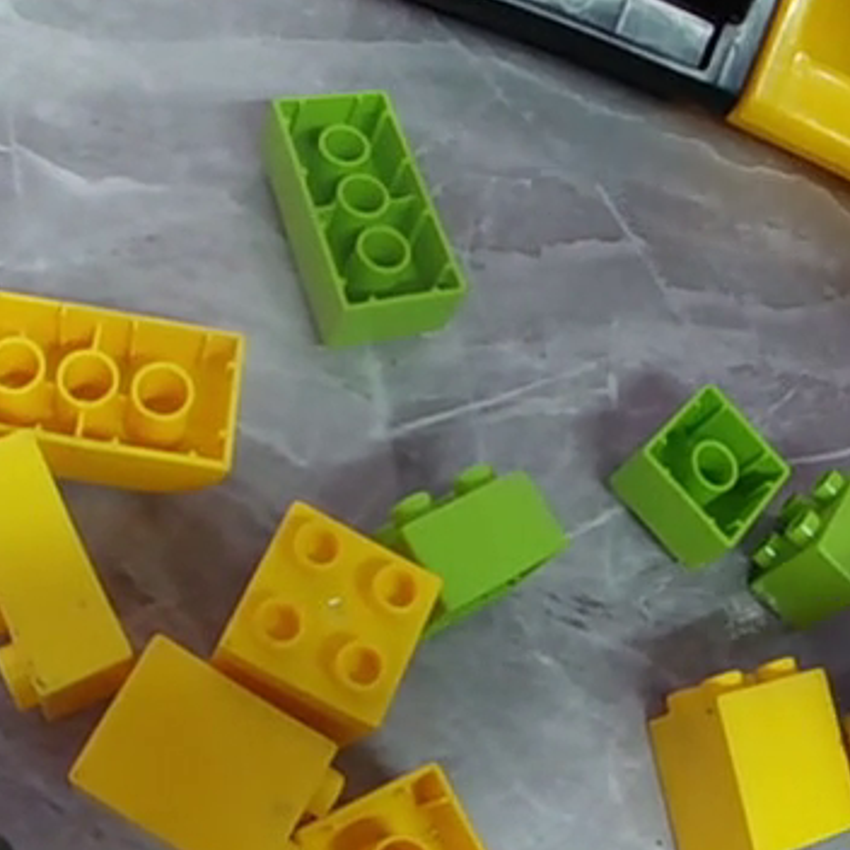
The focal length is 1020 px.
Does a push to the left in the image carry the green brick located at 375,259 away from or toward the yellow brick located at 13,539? Toward.
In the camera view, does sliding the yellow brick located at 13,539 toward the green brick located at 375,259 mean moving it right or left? Right.
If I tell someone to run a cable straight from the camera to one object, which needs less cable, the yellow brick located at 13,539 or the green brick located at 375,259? The yellow brick.
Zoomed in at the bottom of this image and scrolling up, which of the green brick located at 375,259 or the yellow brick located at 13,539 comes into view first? The yellow brick.
